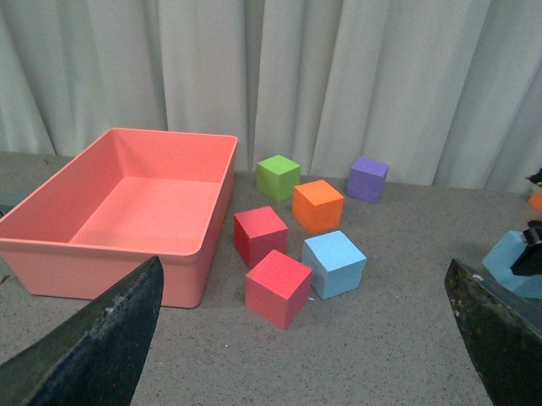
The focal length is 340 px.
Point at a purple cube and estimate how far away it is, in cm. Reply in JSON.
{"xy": [367, 172], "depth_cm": 63.2}
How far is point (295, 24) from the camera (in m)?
0.566
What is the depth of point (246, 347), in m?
0.384
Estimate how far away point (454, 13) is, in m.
0.541
